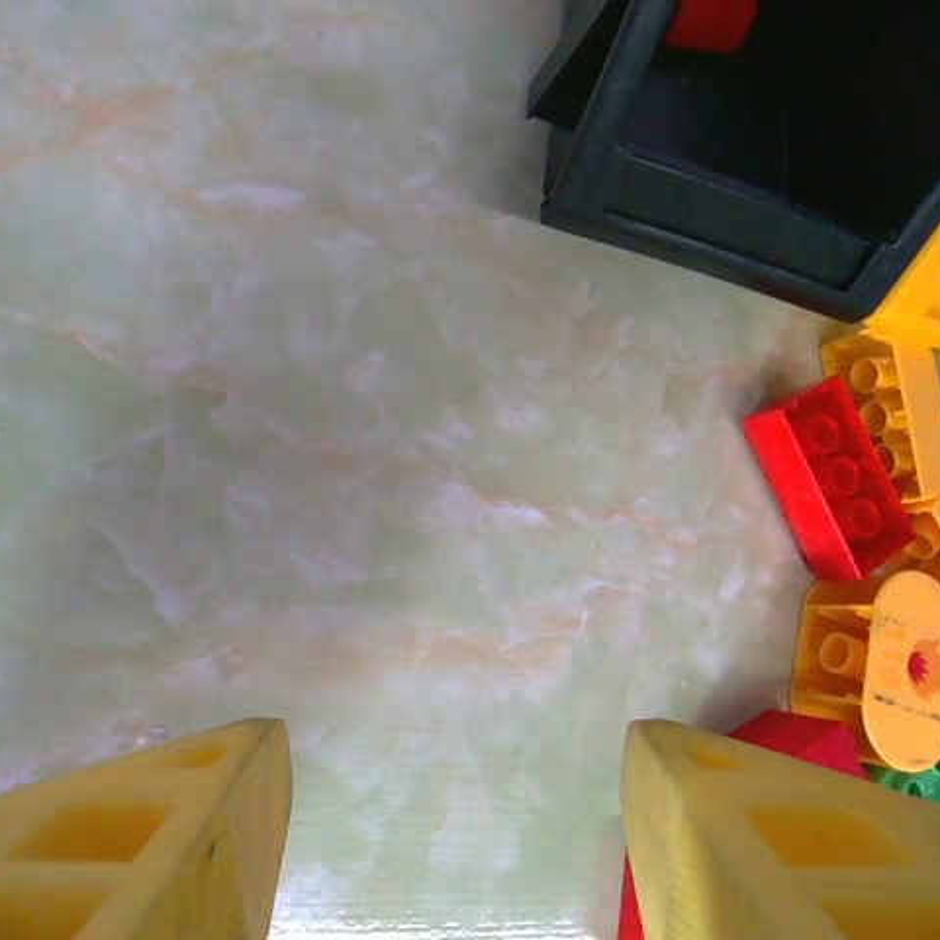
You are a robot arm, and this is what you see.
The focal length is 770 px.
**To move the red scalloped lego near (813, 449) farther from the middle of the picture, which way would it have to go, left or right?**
Right.

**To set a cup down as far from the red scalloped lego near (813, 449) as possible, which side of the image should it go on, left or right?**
Left.

